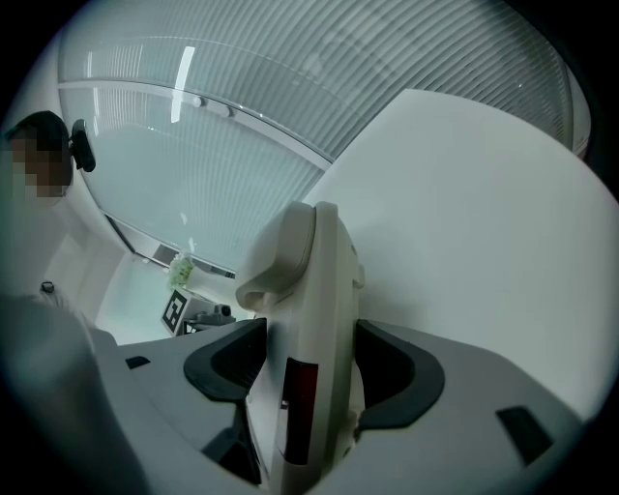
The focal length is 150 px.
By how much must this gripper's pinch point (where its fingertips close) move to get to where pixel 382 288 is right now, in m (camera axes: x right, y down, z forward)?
(0.075, -0.013, 0.019)

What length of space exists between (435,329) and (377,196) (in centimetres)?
16.0

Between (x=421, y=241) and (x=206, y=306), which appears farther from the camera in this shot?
(x=206, y=306)

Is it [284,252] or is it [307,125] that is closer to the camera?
[284,252]

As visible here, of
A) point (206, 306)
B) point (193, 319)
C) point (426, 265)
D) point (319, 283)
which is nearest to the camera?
point (319, 283)

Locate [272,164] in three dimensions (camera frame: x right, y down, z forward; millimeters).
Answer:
(-117, -252, 413)

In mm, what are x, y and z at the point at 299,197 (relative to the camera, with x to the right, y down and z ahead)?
(-38, -171, 506)

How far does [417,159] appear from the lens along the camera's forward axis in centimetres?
13.5

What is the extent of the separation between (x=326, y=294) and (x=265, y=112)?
448 mm

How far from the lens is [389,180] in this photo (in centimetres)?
16.8

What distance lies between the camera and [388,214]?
0.152 metres

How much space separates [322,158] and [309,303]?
1.344 ft

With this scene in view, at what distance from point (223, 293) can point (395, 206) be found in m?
0.453

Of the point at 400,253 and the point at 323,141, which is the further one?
the point at 323,141

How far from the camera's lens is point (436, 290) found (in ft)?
0.277

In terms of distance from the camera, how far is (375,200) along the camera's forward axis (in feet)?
0.583

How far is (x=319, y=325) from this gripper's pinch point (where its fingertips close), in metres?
0.045

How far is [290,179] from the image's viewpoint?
17.77 inches

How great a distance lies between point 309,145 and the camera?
1.165 feet

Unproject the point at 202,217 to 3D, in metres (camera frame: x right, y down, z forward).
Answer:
(-0.522, -0.140, 0.612)

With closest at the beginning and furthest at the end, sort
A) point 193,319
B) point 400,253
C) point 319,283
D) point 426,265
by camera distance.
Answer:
point 319,283, point 426,265, point 400,253, point 193,319

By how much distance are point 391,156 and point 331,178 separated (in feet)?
0.550

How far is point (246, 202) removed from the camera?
53.7cm

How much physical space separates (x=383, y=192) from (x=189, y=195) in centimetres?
72.4

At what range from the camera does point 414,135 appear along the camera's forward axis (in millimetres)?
146

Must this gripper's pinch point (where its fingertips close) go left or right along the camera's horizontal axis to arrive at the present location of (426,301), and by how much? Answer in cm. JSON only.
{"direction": "right", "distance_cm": 9.4}

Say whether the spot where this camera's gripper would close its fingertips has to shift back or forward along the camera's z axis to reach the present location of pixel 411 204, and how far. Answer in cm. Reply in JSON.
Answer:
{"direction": "forward", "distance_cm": 2.2}
